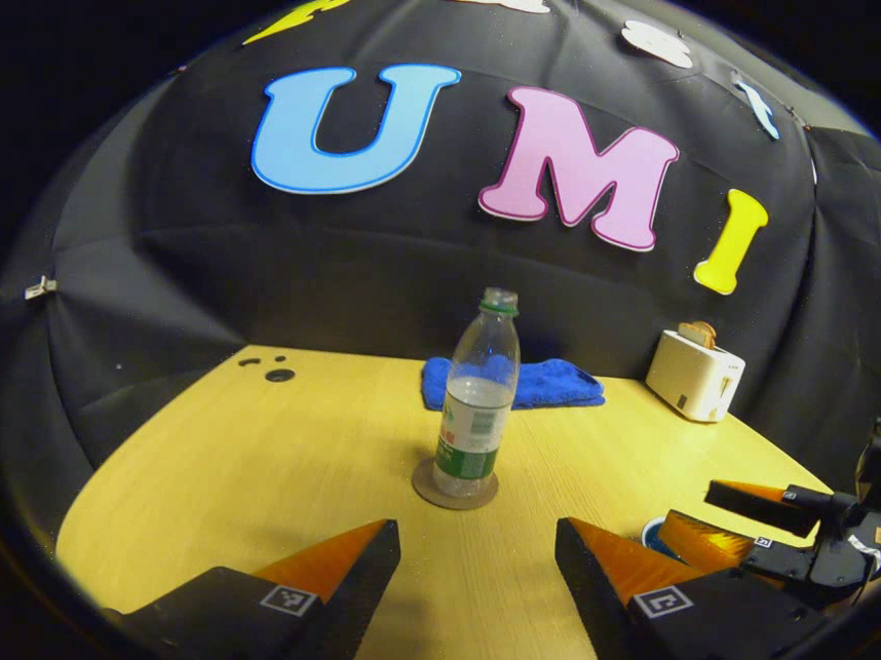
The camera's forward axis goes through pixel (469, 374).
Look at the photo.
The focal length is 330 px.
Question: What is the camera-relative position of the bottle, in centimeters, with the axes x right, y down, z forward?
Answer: [0.5, 1.6, 27.5]

